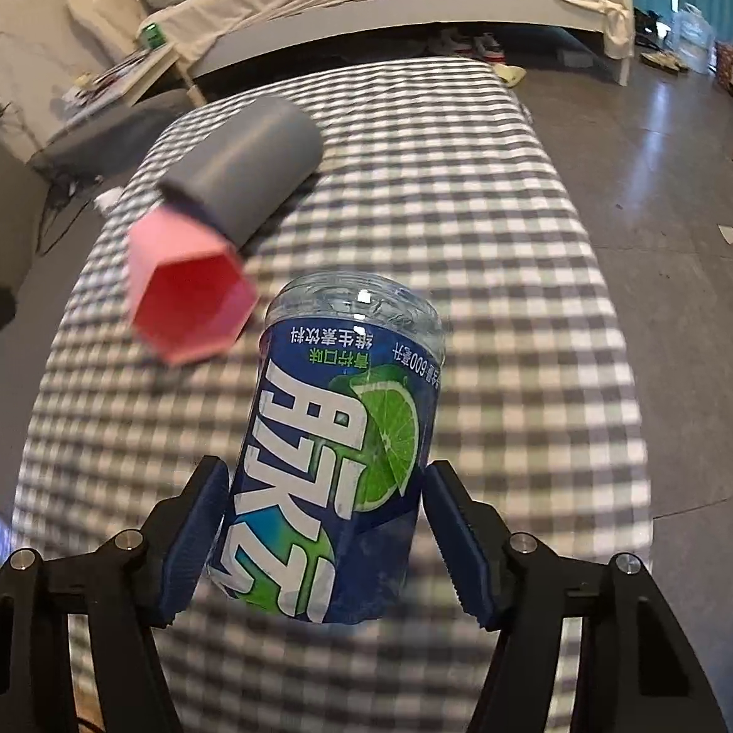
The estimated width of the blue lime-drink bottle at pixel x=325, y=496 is 5 centimeters.
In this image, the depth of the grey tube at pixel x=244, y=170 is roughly 20 centimeters.
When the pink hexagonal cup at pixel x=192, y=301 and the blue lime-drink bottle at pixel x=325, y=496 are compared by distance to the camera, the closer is the blue lime-drink bottle.
